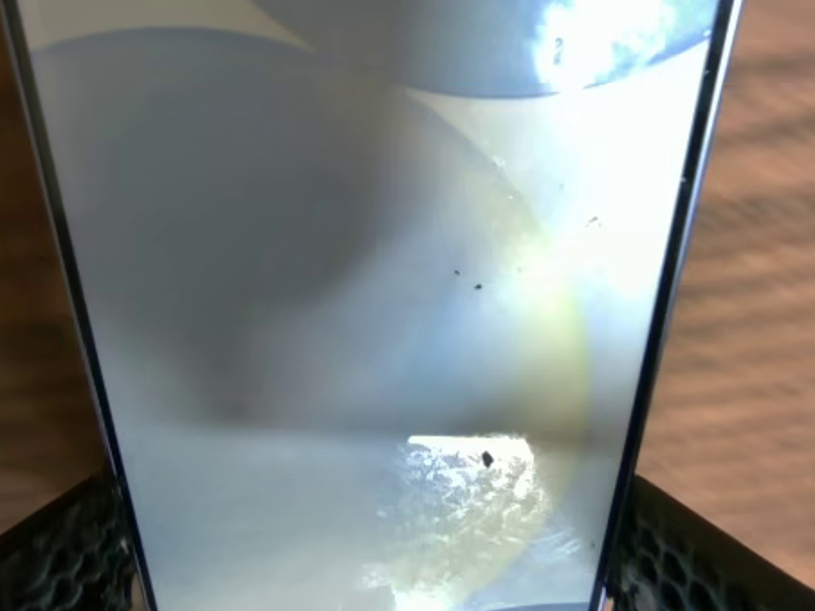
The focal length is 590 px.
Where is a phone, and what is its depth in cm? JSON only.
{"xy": [370, 155], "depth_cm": 6.5}
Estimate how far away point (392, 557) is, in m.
0.089
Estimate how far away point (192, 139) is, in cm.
6.4
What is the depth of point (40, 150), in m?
0.065
